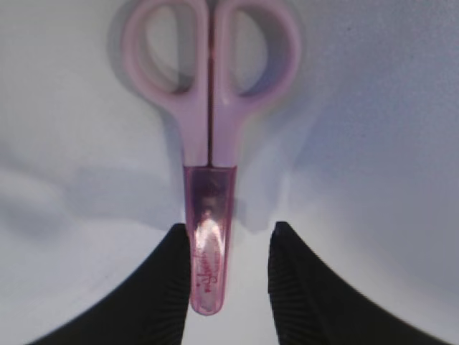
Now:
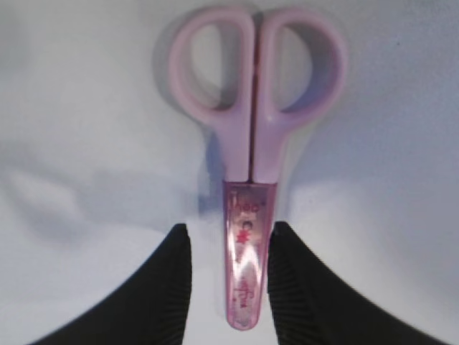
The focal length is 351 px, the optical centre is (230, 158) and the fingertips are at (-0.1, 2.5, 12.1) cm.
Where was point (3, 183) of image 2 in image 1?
out of view
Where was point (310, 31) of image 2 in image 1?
[263, 14]
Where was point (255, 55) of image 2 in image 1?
[210, 38]
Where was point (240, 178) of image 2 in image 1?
[200, 162]
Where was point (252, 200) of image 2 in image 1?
[212, 185]
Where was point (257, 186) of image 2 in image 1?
[216, 170]
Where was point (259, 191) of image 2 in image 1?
[219, 175]
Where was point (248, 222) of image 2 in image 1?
[209, 206]
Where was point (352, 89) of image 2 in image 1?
[305, 75]
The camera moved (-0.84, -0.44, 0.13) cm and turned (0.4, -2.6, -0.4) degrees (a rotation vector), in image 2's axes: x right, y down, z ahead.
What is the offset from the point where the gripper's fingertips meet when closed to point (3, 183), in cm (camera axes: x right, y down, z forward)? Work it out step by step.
In image 1: out of view, so can't triangulate
Depth: about 13.0 cm
Right of the camera = (x - centre x) * depth / focal length = (3 - 230) * 13.0 / 351 = -8.4 cm
Down from the camera = (y - centre y) * depth / focal length = (183 - 158) * 13.0 / 351 = 0.9 cm
Offset = (right, down, depth) - fingertips = (-8.4, 0.9, 13.0) - (-0.1, 2.5, 12.1) = (-8.3, -1.6, 0.9) cm
Would the fingertips close on that exact spot? no
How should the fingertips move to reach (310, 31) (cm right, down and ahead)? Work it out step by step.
In image 1: (263, 14)
Lens distortion: small
With the camera's turn undone = (263, 14) rotated by (-0.4, 2.6, 0.4) degrees = (280, 16)
Parallax in x = 280 - 310 = -30 px
Pixels from centre = 280 - 230 = 50 px
Depth = (focal length * move right - pixels from centre * move ahead) / parallax = (351 * (-0.84) - 50 * 0.13) / (-30) = (-294.84 - 6.5) / (-30) = -301.34 / (-30) = 10.0 cm
Right of the camera = (x - centre x) * depth / focal length = (310 - 230) * 10.0 / 351 = 2.3 cm
Down from the camera = (y - centre y) * depth / focal length = (31 - 158) * 10.0 / 351 = -3.6 cm
Offset = (right, down, depth) - fingertips = (2.3, -3.6, 10.0) - (-0.1, 2.5, 12.1) = (2.4, -6.1, -2.1) cm
Would the fingertips close on that exact spot? no
